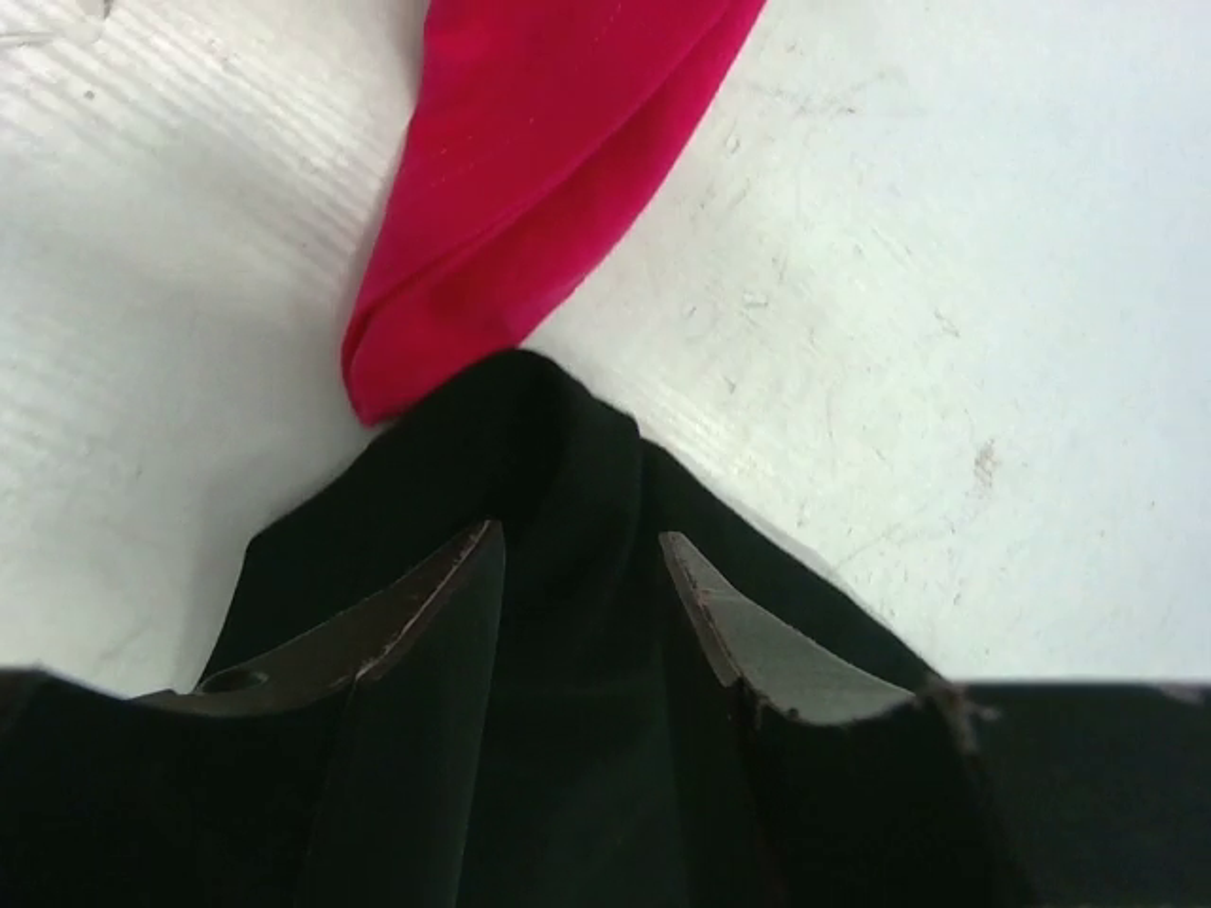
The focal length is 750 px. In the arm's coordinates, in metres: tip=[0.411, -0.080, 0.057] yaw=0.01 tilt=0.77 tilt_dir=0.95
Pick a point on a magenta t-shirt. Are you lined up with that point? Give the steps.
Magenta t-shirt: pixel (530, 171)
Spot straight below the gripper: (519, 503)
Gap right in the image ≈ -0.002 m
Gap up in the image ≈ 0.072 m
Image right, in the arm's axes = (cos(yaw), sin(yaw)) = (cos(0.01), sin(0.01)) = (1.000, 0.010)
Image up, in the arm's axes = (-sin(yaw), cos(yaw)) = (-0.010, 1.000)
Move = gap right × image right + gap up × image up = -0.002 × (1.000, 0.010) + 0.072 × (-0.010, 1.000) = (-0.003, 0.072) m
Goal = tip + move = (0.411, -0.080) + (-0.003, 0.072) = (0.408, -0.008) m
Length of the move = √((-0.003)² + 0.072²) = 0.072 m
Lined up (within 0.02 m)? 0.072 ≥ 0.02, so no
